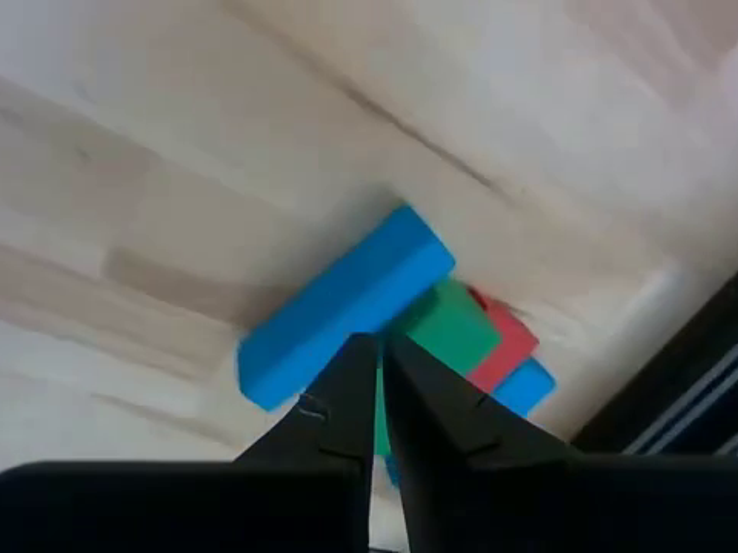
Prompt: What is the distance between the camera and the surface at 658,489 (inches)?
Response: About 1.4 inches.

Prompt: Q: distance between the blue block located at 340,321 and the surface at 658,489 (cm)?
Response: About 11.8 centimeters.

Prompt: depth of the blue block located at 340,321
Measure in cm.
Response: About 15.1 centimeters.

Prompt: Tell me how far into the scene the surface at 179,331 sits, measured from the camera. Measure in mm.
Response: About 166 millimeters.

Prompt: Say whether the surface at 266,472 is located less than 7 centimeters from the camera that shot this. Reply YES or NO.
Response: YES.

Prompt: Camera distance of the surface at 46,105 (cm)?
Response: About 12.4 centimeters.

